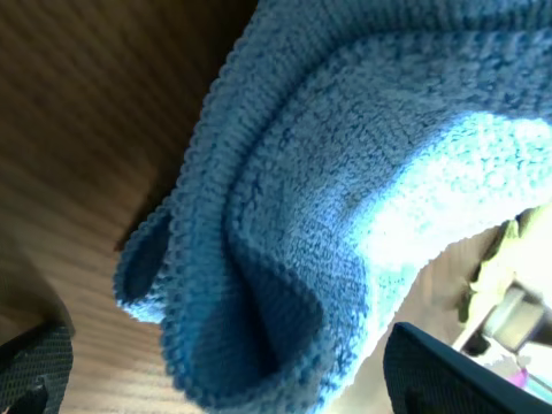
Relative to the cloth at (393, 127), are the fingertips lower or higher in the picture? Lower.
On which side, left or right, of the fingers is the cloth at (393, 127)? Right.
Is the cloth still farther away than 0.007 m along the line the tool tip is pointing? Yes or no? Yes.
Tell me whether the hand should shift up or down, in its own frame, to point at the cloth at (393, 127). Up.
